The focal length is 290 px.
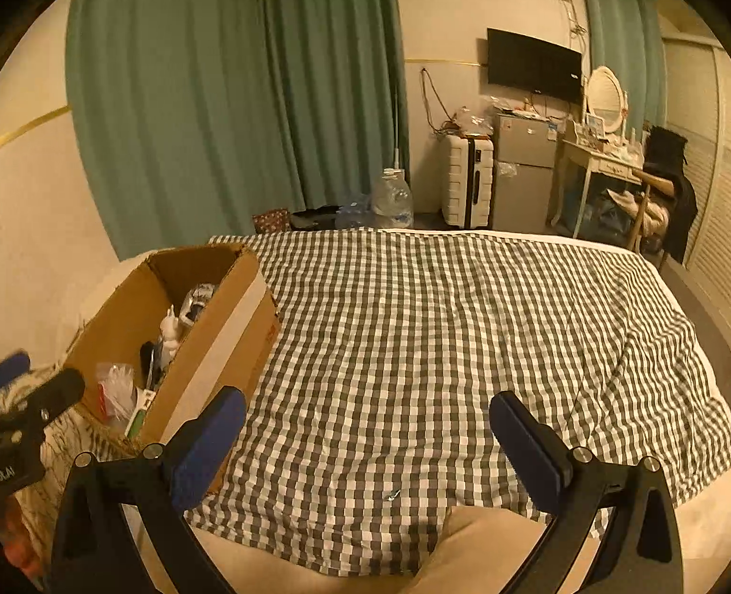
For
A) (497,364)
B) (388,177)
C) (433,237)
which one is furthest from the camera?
(388,177)

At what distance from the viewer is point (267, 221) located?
1775mm

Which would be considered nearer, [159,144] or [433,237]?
[433,237]

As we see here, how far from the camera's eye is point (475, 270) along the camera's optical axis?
48.7cm

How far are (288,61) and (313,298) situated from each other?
205.5cm

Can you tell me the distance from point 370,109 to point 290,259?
174.8 centimetres

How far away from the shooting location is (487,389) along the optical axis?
32.8 centimetres

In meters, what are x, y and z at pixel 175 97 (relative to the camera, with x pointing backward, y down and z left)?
(-0.829, -0.857, 0.809)

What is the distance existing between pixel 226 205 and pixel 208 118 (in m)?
0.473

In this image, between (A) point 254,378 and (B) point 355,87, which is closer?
(A) point 254,378

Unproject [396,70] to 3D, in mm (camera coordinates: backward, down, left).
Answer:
(-1539, -1533, -199)

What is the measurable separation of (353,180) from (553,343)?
2.054 metres

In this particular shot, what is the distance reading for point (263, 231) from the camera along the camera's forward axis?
172.2 cm

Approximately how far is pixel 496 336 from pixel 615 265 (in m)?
0.387

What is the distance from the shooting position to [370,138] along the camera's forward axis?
1.902 metres

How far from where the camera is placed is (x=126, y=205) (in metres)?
0.744

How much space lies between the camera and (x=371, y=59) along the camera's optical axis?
153.1 cm

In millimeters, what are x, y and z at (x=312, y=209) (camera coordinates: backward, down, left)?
(-2310, -722, 439)

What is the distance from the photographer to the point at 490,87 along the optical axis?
147.4 cm

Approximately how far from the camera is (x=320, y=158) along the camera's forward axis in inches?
80.58

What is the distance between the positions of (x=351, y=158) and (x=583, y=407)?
214.7 cm

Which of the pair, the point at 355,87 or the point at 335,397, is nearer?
the point at 335,397

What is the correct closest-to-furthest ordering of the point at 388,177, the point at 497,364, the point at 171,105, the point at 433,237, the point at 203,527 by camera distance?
1. the point at 203,527
2. the point at 497,364
3. the point at 433,237
4. the point at 171,105
5. the point at 388,177
